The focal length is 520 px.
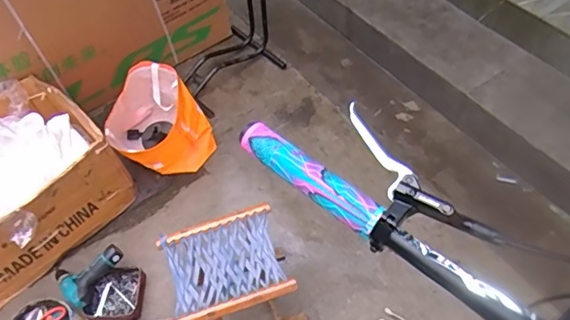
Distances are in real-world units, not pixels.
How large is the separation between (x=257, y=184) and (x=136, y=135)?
1.711ft

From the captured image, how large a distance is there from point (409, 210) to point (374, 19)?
1.572 meters

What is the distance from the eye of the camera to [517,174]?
1.636 meters

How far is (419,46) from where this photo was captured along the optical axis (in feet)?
6.001

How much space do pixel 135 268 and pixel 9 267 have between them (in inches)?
13.96

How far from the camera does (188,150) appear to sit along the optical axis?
171.4cm

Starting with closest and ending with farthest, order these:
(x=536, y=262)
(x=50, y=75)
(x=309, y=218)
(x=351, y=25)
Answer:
(x=536, y=262) → (x=309, y=218) → (x=50, y=75) → (x=351, y=25)

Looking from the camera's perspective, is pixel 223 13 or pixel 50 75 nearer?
pixel 50 75

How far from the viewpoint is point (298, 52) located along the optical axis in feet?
6.762

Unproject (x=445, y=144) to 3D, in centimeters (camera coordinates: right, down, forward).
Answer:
(53.4, -5.2, 171.4)

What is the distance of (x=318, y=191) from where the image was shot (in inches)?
19.25

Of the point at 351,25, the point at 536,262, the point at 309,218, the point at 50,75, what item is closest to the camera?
the point at 536,262

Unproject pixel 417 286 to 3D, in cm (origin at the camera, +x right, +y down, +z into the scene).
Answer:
(37.2, 35.7, 145.6)

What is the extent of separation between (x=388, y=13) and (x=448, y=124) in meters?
0.491

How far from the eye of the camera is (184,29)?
1.936 metres

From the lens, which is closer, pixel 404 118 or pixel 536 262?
pixel 536 262

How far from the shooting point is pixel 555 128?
1553 millimetres

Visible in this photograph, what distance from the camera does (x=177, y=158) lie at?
171.0 centimetres

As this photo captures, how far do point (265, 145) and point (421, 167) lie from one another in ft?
4.174

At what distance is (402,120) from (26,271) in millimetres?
1303

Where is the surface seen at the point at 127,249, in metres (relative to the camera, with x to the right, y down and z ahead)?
(-0.494, 0.279, 1.620)

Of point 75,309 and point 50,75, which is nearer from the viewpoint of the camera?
point 75,309

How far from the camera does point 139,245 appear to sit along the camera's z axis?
161.9 cm
